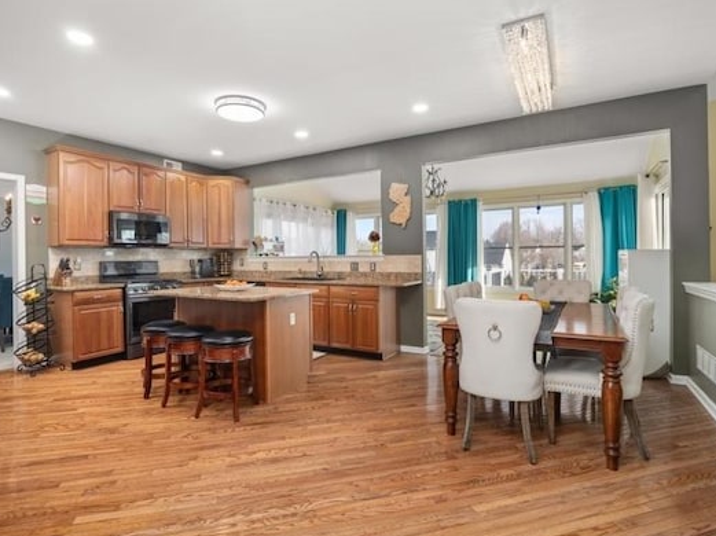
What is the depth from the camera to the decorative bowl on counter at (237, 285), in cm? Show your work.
Edge pixels: (214, 285), (255, 286)
Actual size parallel to the image plane: about 36.9 cm
Size in pixels = sqrt((255 - 214)^2 + (286 - 285)^2) = 41 px
Focal length: about 400 px
Distance = focal length * actual size / size in pixels = 400 * 36.9 / 41 = 360.0 cm
